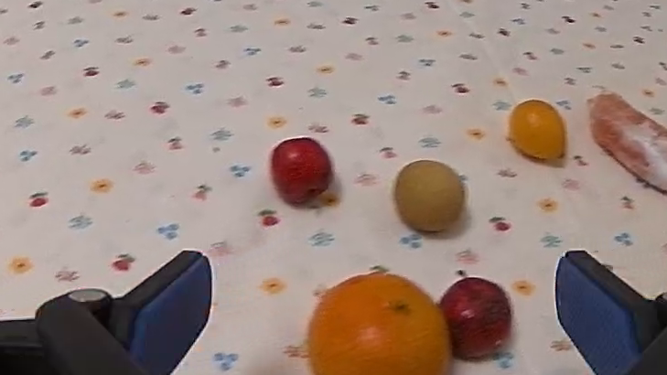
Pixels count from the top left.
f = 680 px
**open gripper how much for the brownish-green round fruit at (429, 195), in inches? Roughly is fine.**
1 in

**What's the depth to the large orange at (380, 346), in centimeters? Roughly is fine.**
17 cm

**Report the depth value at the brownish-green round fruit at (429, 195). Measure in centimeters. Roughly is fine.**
24 cm

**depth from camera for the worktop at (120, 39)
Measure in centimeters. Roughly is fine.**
33 cm

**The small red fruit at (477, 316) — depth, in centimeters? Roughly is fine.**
20 cm

